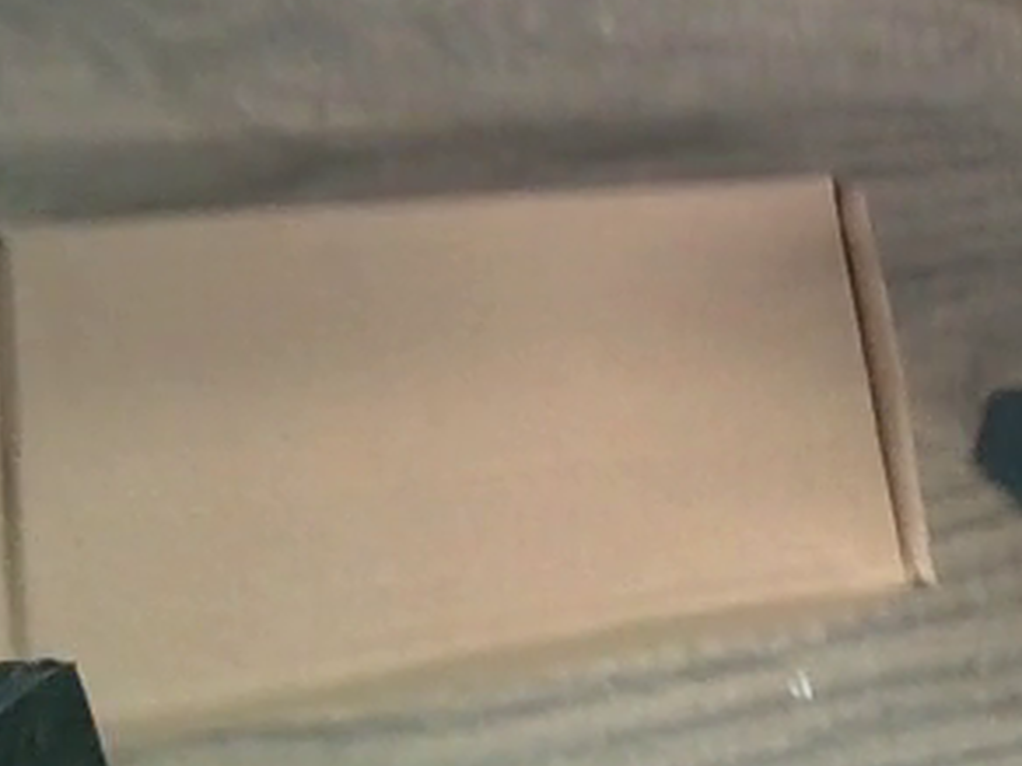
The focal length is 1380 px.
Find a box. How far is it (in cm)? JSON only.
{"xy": [313, 452], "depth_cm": 26.1}
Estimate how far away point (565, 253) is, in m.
0.289
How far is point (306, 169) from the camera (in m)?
0.332
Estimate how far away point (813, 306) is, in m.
0.305
